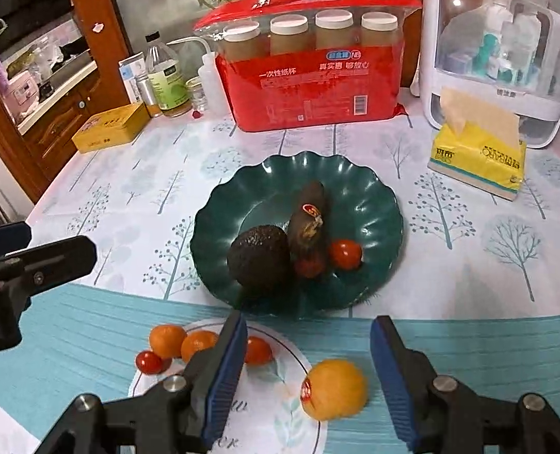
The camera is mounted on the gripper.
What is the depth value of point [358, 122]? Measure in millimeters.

514 millimeters

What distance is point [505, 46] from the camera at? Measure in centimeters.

34.5 centimeters

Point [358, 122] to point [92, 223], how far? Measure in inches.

19.1 inches

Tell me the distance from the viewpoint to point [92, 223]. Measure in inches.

18.2 inches

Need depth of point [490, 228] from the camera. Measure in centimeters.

32.9 centimeters

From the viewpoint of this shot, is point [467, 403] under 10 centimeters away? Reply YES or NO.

YES

